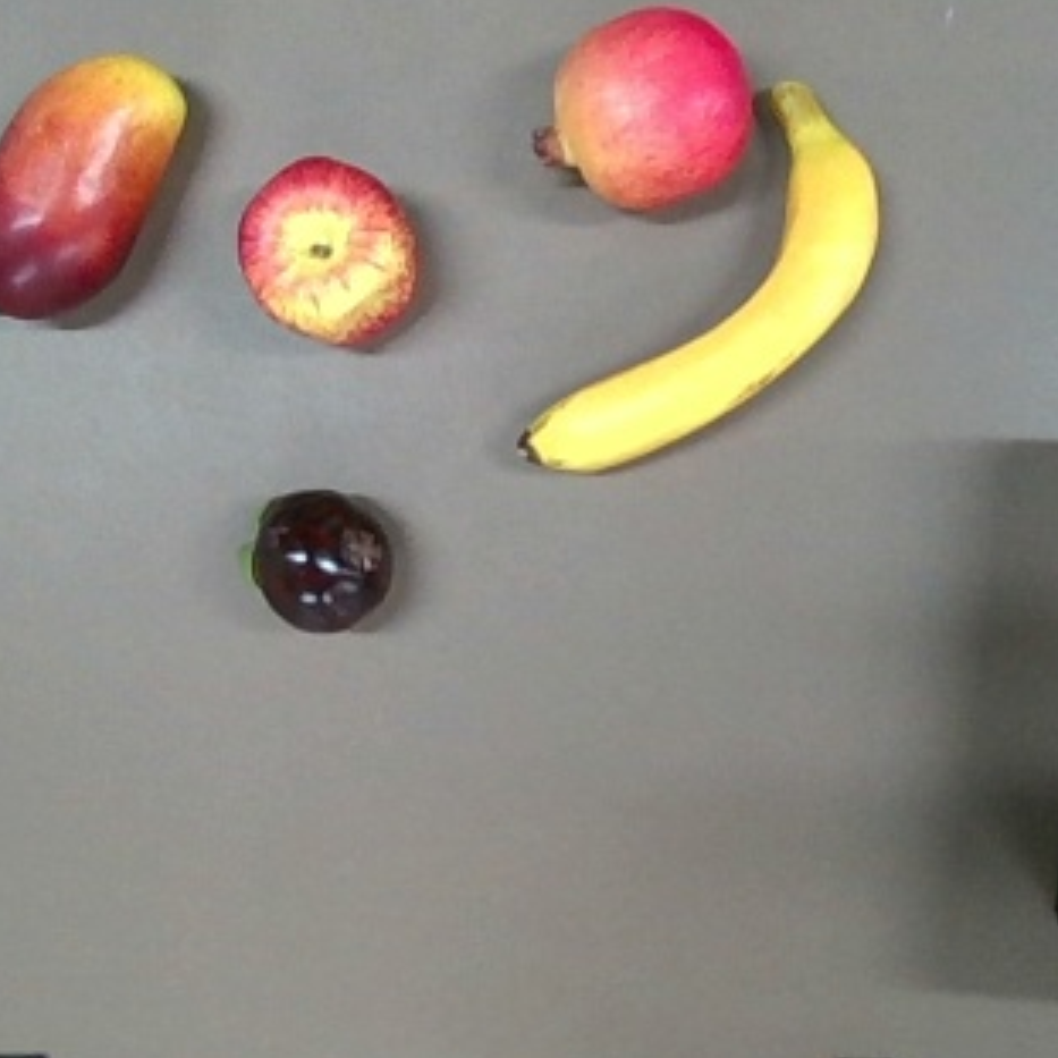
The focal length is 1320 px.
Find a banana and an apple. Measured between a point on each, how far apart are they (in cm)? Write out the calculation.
Banana: pixel (631, 413), depth ≈ 54.9 cm
Apple: pixel (328, 239), depth ≈ 51.8 cm
Difference in the image plane ≈ 13.7 cm
Depth difference = 54.9 − 51.8 = 3.1 cm
Straight-line distance = √(difference in the image plane² + depth difference²) = √(13.7² + 3.1²) = 14.0 cm
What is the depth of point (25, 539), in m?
0.604
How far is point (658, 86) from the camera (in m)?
0.499
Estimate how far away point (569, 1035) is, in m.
0.622
